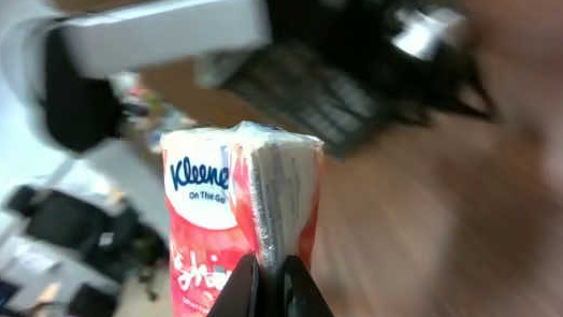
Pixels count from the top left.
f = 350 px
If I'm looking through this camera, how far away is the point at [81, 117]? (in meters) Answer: About 0.329 m.
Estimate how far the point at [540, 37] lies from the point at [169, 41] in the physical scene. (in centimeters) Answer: About 52.6 cm.
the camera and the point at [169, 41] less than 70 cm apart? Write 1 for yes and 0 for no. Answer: 1
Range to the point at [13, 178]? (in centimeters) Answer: Roughly 311.5 cm.
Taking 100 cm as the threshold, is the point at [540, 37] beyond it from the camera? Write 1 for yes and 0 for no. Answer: 0
